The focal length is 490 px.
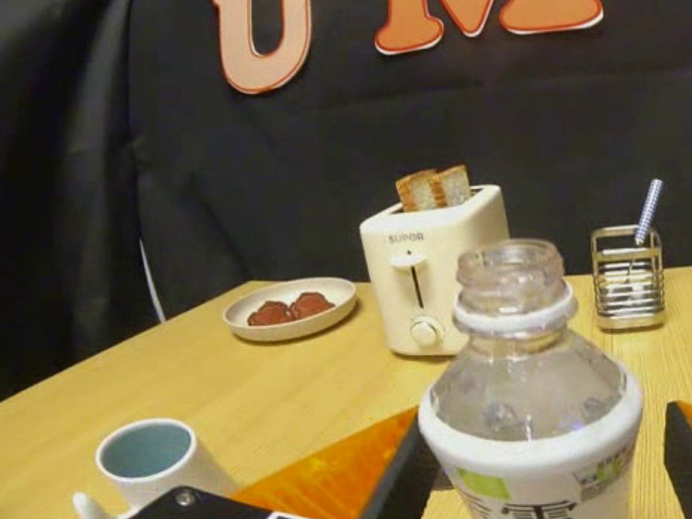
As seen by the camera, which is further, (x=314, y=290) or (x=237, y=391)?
(x=314, y=290)

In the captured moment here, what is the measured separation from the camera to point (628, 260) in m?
0.42

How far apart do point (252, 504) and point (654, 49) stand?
25.63 inches

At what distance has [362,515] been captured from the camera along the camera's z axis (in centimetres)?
10.2

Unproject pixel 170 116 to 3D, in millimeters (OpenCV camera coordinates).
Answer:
(-444, -349, 1061)

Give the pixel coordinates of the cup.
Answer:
(149,458)

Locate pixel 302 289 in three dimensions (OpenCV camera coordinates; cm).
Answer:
(-6.7, 5.0, 73.2)

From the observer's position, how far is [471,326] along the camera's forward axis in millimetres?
122

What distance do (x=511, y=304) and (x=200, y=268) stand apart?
1.06 m

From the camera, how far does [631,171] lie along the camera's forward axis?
0.54m

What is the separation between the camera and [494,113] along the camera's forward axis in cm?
61.4

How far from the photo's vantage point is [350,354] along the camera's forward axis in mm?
509

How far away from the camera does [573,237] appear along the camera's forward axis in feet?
1.99

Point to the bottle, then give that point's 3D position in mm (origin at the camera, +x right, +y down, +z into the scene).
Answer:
[533,446], at (41, 54, 106)

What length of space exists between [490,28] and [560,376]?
2.044ft

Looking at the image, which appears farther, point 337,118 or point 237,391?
point 337,118

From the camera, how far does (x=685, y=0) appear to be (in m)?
0.42

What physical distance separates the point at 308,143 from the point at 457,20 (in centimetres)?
34.3
